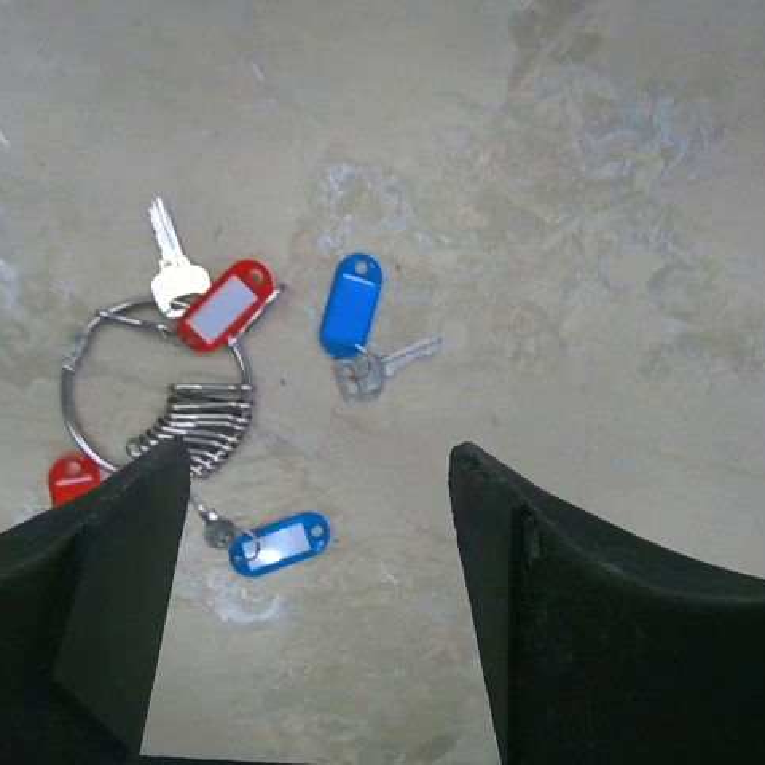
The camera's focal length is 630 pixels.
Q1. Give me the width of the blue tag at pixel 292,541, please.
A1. About 2.2 cm

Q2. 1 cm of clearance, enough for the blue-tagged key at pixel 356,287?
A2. No

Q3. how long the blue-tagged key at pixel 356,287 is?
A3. About 5.0 cm

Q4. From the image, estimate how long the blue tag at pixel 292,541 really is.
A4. About 4.9 cm

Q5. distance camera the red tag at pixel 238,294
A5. About 27.4 cm

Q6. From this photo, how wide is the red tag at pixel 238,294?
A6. About 2.1 cm

